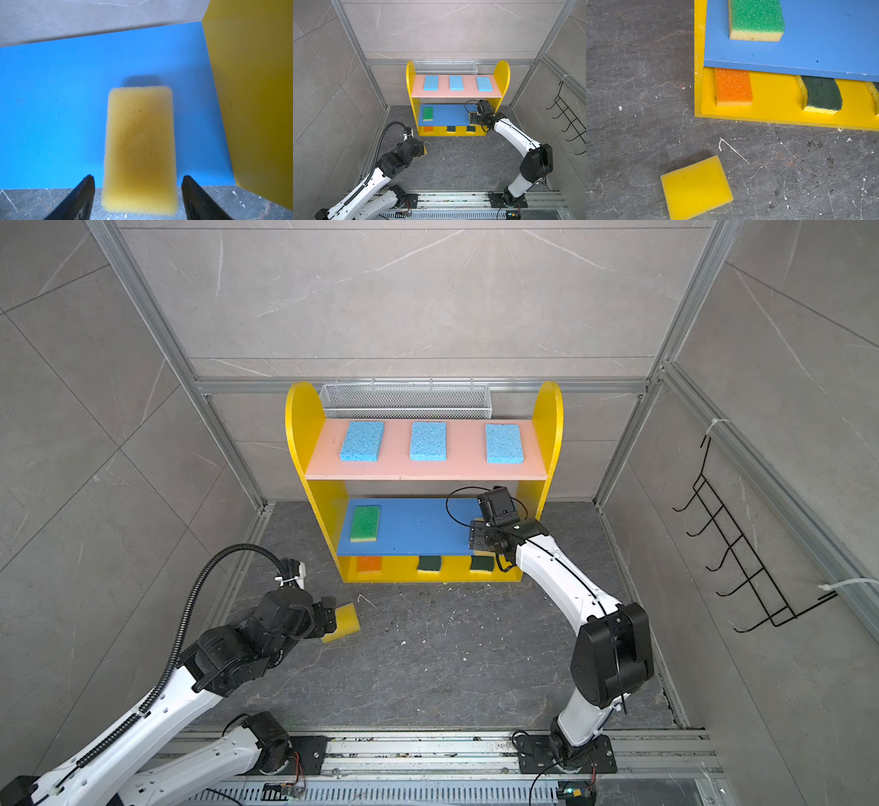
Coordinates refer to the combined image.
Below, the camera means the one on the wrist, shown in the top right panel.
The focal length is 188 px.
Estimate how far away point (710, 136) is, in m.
0.355
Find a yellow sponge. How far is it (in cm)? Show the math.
Position in the image: (696, 188)
Edges: (666, 201), (726, 178)
Apparent size = √((726 − 666)² + (201 − 178)²) = 64 px
Real size ≈ 9.7 cm
Distance = focal length × real size / apparent size = 188 × 9.7 / 64 = 28.5 cm
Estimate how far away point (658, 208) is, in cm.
30.3
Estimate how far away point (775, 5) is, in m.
0.253
